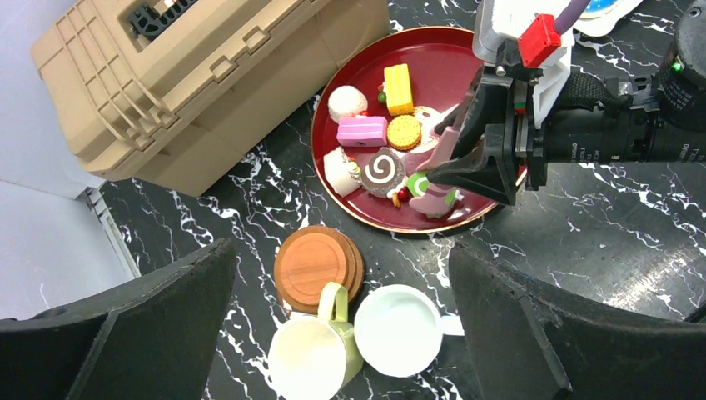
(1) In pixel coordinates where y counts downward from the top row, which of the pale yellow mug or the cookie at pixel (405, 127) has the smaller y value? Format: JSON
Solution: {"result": "the cookie"}
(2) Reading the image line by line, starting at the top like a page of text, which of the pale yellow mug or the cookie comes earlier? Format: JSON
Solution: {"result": "the cookie"}
